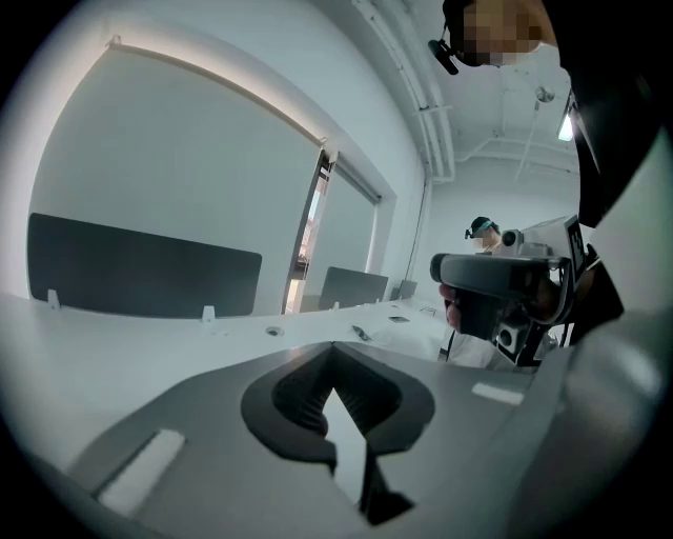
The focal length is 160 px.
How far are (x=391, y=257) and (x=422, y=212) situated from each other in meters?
1.301

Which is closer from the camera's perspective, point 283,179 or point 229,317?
point 229,317

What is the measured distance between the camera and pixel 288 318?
2.156ft

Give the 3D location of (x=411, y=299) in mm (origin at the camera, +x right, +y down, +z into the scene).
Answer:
(1023, 438, 2062)

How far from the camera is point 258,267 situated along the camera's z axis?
52.9 centimetres

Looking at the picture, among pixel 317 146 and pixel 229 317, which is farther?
pixel 317 146

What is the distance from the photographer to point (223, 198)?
1.722ft

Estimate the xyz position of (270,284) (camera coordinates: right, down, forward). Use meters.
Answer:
(-0.356, 0.089, 0.805)

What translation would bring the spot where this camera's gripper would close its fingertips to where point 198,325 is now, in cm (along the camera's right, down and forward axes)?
(-44.5, 12.8, 27.7)

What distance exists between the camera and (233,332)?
43.6 centimetres

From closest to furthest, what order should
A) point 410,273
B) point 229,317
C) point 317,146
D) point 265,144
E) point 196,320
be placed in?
1. point 196,320
2. point 229,317
3. point 265,144
4. point 317,146
5. point 410,273

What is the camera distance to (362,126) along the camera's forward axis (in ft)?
2.754

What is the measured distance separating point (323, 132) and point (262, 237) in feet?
2.338

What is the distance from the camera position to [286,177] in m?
0.721

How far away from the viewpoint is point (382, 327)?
0.820 metres

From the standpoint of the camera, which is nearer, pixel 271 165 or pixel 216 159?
pixel 216 159

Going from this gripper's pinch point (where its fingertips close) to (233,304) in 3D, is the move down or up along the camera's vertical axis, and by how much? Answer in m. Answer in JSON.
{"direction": "down", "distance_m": 0.075}

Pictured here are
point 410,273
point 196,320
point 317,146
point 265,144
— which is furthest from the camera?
point 410,273

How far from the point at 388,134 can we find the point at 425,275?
1987 mm

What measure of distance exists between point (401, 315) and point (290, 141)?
1340 mm

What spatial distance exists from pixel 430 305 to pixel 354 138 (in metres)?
1.980

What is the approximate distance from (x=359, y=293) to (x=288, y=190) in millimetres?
766

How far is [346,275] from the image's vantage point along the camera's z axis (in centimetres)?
91.6

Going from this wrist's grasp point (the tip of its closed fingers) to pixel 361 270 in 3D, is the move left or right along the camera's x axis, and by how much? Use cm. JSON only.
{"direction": "right", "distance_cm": 21.7}

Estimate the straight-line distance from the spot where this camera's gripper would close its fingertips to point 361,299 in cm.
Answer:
103.1

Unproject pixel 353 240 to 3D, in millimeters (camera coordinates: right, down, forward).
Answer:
(137, -235, 1342)

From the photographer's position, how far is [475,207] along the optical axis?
6.238 feet
